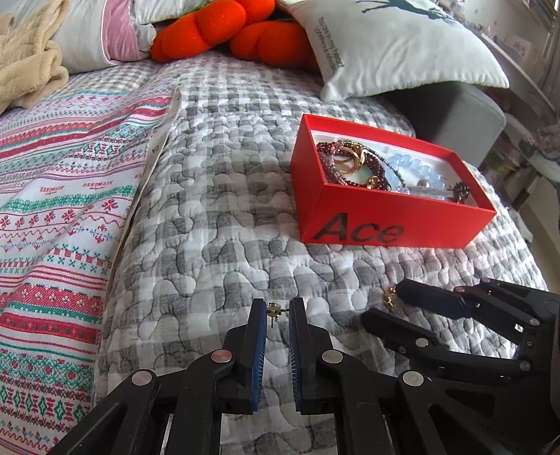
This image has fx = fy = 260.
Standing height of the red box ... 2.2 inches
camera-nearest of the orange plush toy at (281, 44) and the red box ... the red box
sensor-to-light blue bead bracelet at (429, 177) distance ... 8.3 inches
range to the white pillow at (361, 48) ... 13.5 inches
